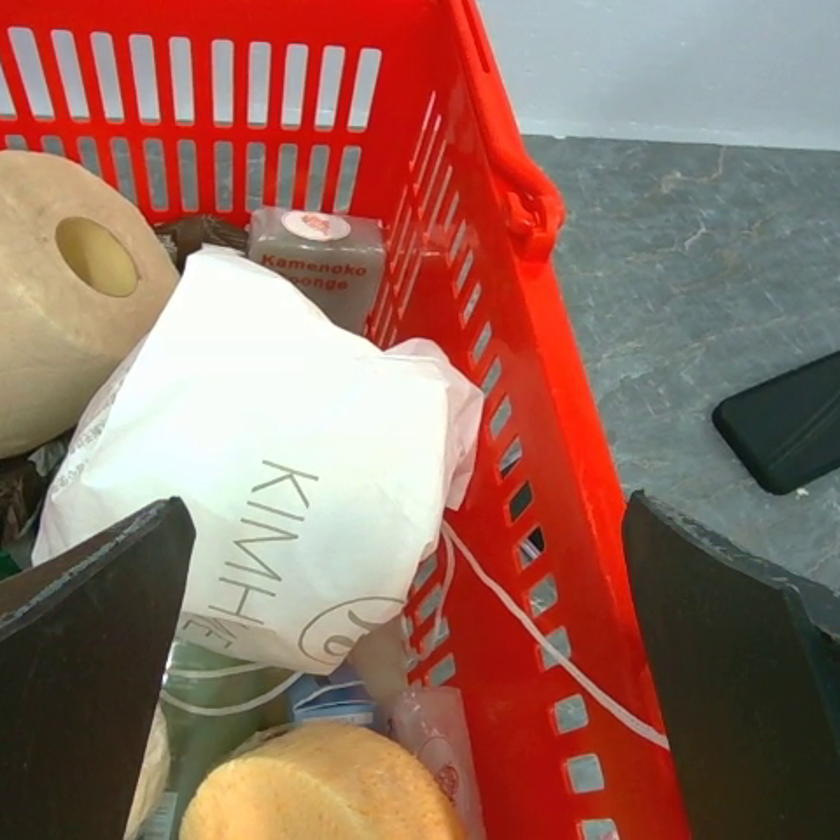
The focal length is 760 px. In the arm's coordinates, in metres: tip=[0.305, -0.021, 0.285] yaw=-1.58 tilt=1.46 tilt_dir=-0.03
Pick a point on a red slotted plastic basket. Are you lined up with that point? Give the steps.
Red slotted plastic basket: pixel (298, 104)
Going straight down, the gripper lands at: (347, 708)
Offset right in the image ≈ -0.039 m
Offset up in the image ≈ 0.261 m
Image right, in the arm's axes = (cos(yaw), sin(yaw)) = (cos(-1.58), sin(-1.58)) = (-0.009, -1.000)
Image up, in the arm's axes = (-sin(yaw), cos(yaw)) = (1.000, -0.009)
Move = offset right * image right + offset up * image up = -0.039 * (-0.009, -1.000) + 0.261 * (1.000, -0.009) = (0.261, 0.037) m
Goal = tip + move = (0.305, -0.021) + (0.261, 0.037) = (0.566, 0.016) m
Length of the move = sqrt(0.261^2 + 0.037^2) = 0.264 m
Lined up (within 0.02 m)? 0.264 >= 0.02, so no
